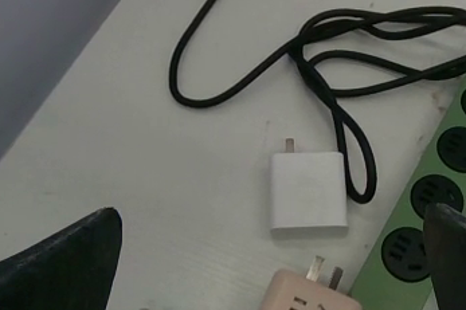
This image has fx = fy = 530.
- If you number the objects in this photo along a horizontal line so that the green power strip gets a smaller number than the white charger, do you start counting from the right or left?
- Right
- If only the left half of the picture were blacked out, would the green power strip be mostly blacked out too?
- No
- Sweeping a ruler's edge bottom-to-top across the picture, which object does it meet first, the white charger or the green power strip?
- The green power strip
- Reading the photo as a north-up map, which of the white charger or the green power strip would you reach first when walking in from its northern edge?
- The white charger
